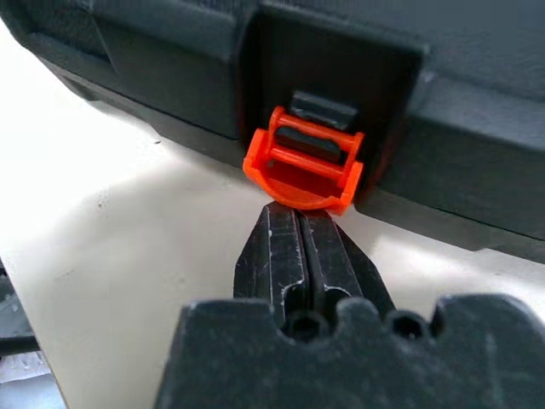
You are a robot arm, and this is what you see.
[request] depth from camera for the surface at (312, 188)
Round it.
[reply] 9 centimetres from the camera.
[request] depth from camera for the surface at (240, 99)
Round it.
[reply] 8 centimetres from the camera.
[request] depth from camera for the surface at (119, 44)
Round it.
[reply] 8 centimetres from the camera.
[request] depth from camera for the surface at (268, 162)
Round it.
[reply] 8 centimetres from the camera.
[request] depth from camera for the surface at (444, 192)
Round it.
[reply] 7 centimetres from the camera.
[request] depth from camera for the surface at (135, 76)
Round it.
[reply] 8 centimetres from the camera.
